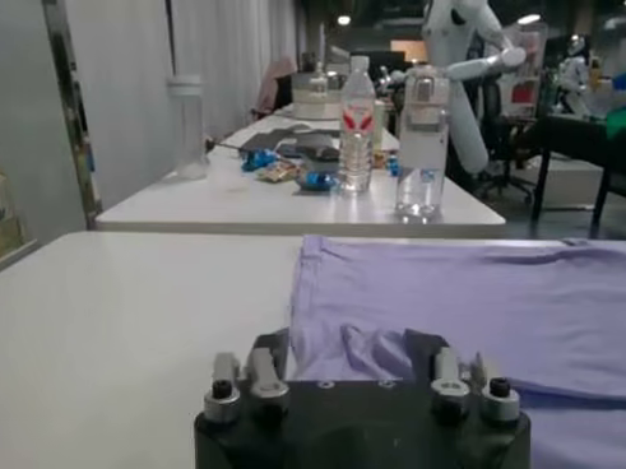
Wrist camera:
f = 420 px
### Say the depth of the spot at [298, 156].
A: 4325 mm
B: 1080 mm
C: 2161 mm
B

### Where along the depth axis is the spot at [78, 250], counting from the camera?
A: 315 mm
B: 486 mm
B

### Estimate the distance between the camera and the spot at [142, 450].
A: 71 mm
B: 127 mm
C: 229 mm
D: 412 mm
C

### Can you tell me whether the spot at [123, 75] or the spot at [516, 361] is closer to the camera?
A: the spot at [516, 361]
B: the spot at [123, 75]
A

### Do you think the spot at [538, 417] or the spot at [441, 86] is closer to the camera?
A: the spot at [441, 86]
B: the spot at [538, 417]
B

